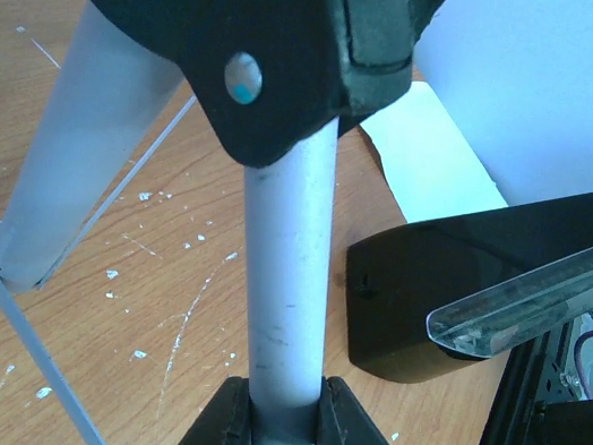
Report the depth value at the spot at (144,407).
22.0 centimetres

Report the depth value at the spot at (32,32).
26.8 centimetres

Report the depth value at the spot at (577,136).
60.1 centimetres

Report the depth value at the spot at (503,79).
62.3 centimetres

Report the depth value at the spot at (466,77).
64.6 centimetres

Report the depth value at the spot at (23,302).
20.5 centimetres

